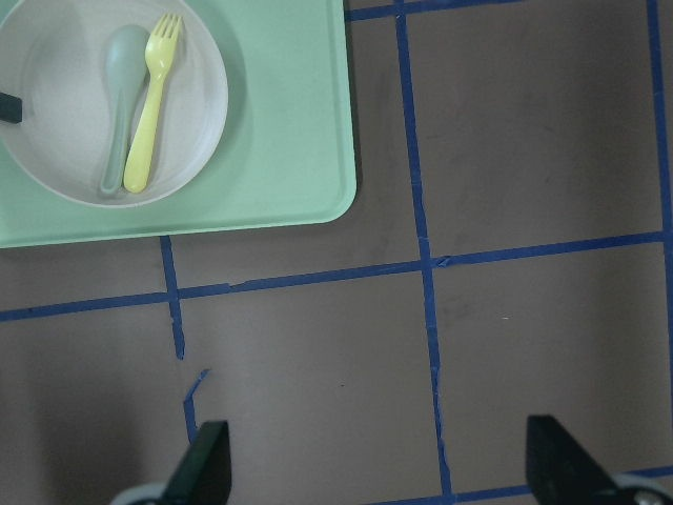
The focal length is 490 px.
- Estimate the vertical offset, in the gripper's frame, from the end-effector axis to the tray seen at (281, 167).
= up: 107 mm
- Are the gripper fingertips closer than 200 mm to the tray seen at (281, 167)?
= no
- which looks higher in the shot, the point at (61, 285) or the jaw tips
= the point at (61, 285)
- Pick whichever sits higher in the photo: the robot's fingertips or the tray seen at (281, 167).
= the tray seen at (281, 167)
